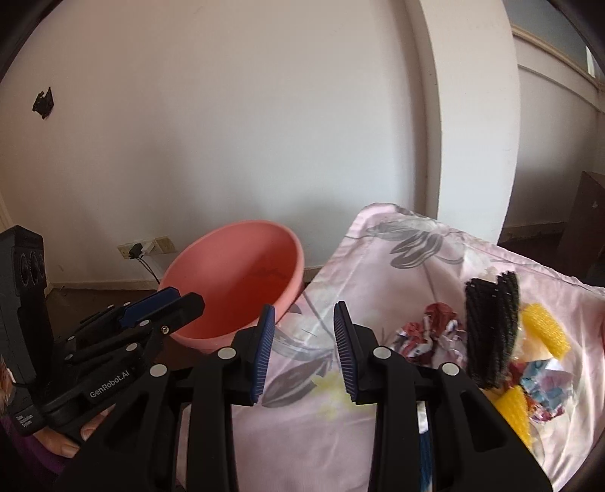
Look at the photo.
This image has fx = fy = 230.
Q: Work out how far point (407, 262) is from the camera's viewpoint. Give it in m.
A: About 0.281 m.
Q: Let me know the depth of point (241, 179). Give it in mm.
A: About 689 mm.
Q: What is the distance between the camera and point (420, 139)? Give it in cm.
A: About 54.5 cm.
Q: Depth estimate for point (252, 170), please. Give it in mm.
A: About 666 mm.
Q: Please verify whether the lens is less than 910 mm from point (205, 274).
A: Yes.
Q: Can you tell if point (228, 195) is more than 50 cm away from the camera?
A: Yes.
